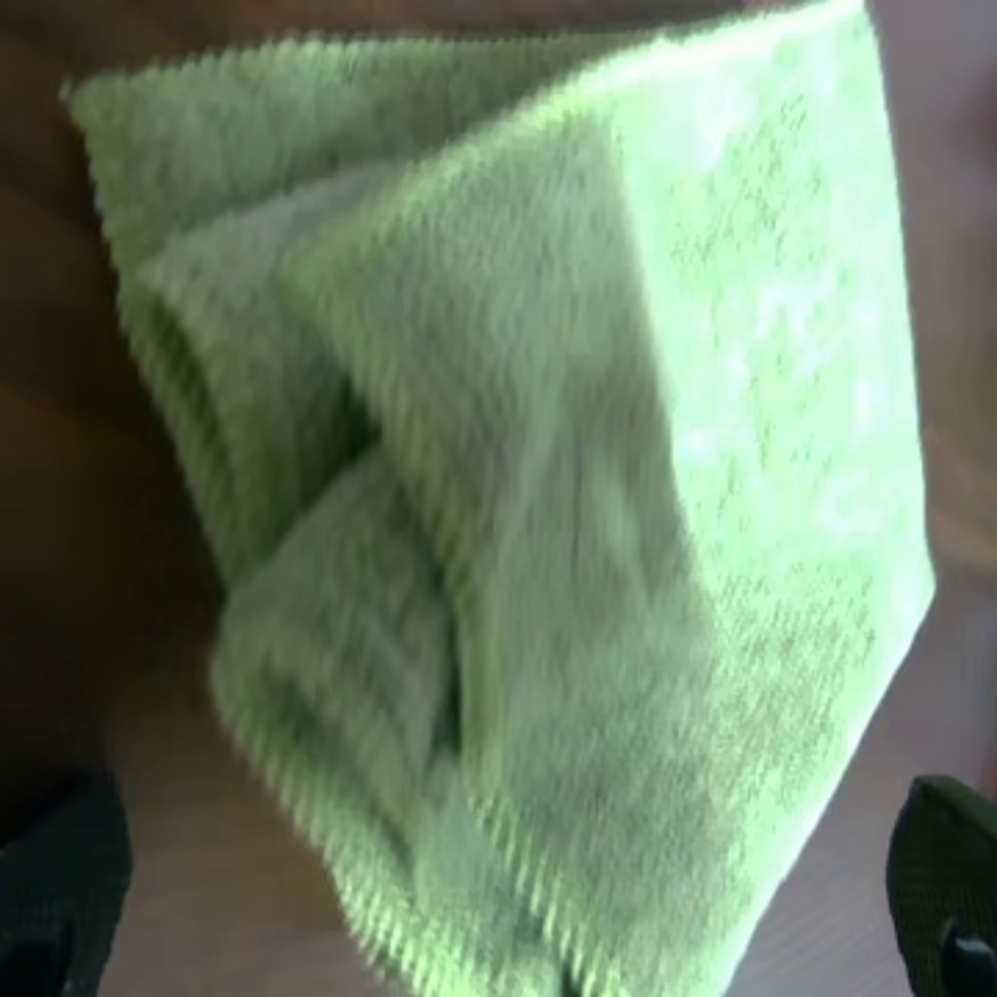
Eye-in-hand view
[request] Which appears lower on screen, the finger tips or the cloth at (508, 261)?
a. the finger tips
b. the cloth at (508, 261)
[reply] a.
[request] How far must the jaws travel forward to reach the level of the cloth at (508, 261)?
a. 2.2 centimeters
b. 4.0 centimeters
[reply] a.
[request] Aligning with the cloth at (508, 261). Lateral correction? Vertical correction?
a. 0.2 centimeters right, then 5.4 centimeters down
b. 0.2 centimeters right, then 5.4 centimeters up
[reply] b.
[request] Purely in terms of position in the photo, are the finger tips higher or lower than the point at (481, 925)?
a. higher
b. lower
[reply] a.
